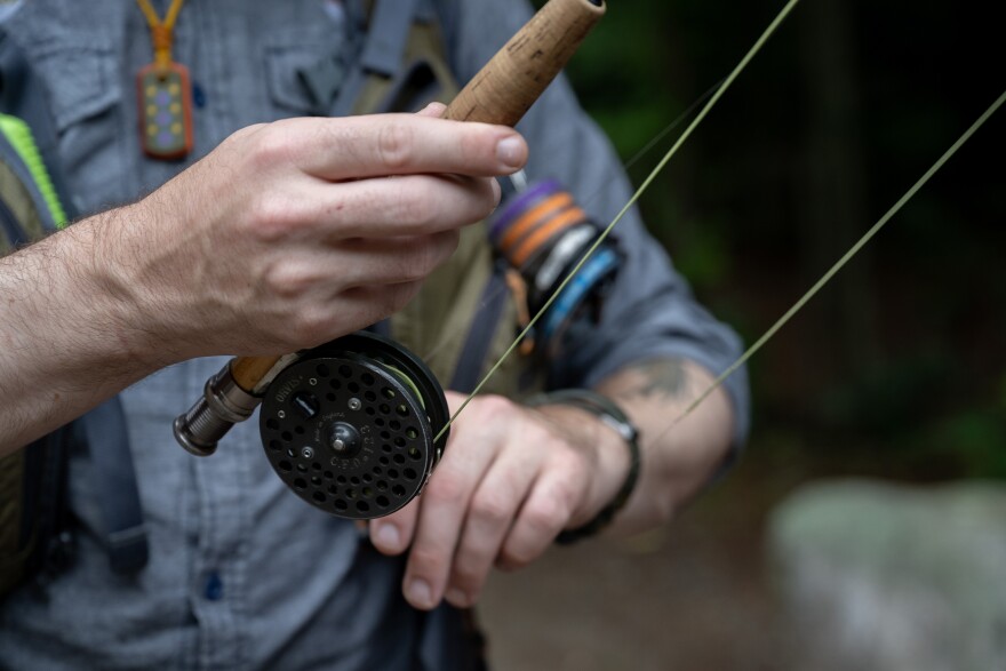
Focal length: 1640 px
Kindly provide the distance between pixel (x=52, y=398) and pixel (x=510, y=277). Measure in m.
0.293 m
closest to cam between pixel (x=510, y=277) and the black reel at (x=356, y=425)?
the black reel at (x=356, y=425)
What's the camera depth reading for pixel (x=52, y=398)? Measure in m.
0.693 m
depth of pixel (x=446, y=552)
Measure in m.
0.794 m
